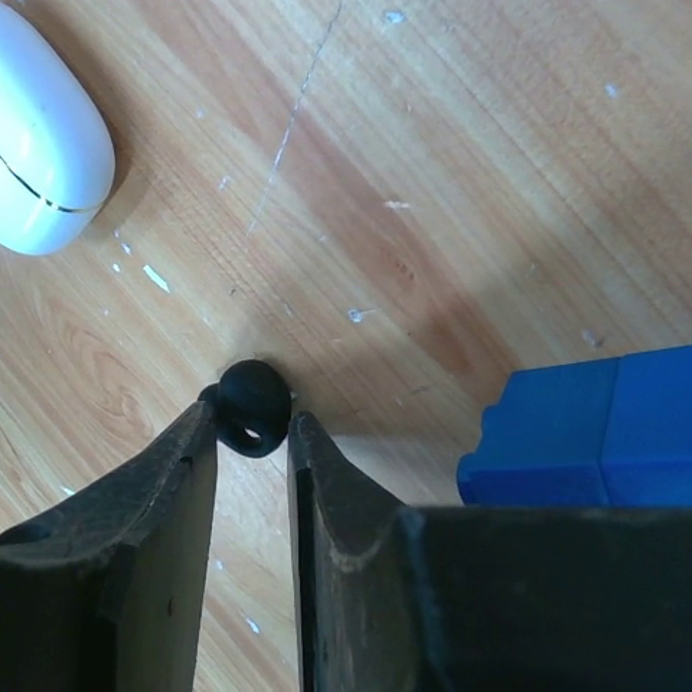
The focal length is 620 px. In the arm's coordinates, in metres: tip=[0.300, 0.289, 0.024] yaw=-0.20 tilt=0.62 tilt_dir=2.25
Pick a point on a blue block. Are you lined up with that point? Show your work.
Blue block: at (643, 428)
Spot straight below the gripper: (250, 417)
Error right in the picture ≈ 0.077 m
Error up in the picture ≈ 0.035 m
Picture right, in the arm's axes = (cos(yaw), sin(yaw)) = (cos(-0.20), sin(-0.20)) = (0.980, -0.199)
Picture up, in the arm's axes = (-sin(yaw), cos(yaw)) = (0.199, 0.980)
Move = error right · picture right + error up · picture up = 0.077 · (0.980, -0.199) + 0.035 · (0.199, 0.980) = (0.082, 0.019) m
Target = tip + move = (0.300, 0.289) + (0.082, 0.019) = (0.382, 0.308) m
Length of the move = √(0.082² + 0.019²) = 0.084 m
Lined up (within 0.02 m)? 0.084 ≥ 0.02, so no
